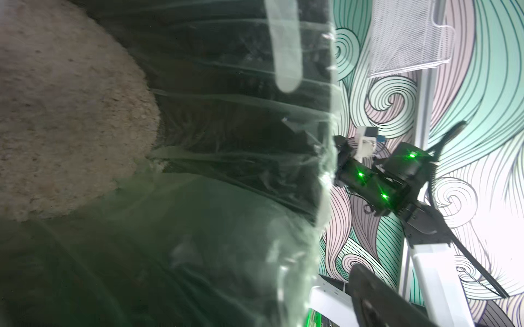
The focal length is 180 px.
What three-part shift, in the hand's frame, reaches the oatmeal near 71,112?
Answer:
0.17 m left, 0.05 m up and 0.11 m forward
